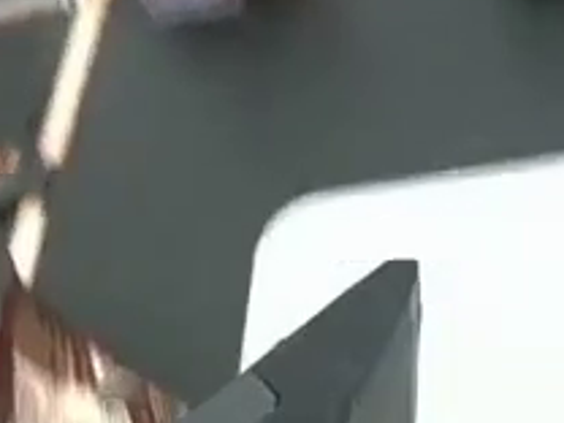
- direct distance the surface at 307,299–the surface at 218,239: 14.6 cm
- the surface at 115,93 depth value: 56.4 cm
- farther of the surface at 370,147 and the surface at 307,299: the surface at 370,147
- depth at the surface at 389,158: 44.5 cm
